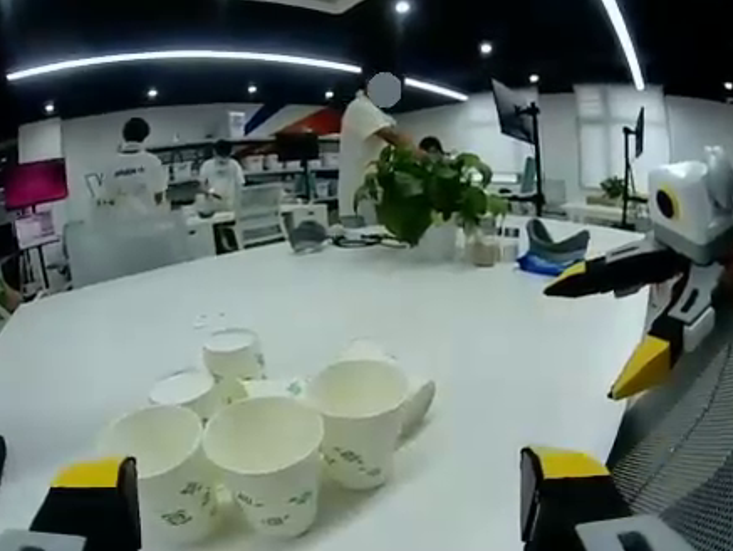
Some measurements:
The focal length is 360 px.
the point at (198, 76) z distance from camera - 164.1 in.
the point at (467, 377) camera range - 15.3 in.
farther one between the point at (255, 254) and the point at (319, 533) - The point at (255, 254).
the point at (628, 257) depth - 10.2 in.
